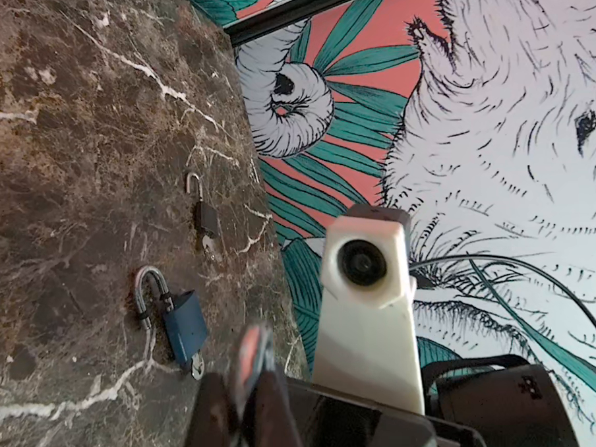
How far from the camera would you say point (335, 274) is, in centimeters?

~21.0 cm.

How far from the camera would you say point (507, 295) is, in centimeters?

~73.1 cm.

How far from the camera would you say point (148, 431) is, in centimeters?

~33.0 cm.

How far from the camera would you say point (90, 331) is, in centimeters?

~28.9 cm.

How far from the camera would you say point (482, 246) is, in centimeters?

~73.2 cm.

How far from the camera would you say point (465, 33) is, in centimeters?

~70.9 cm.

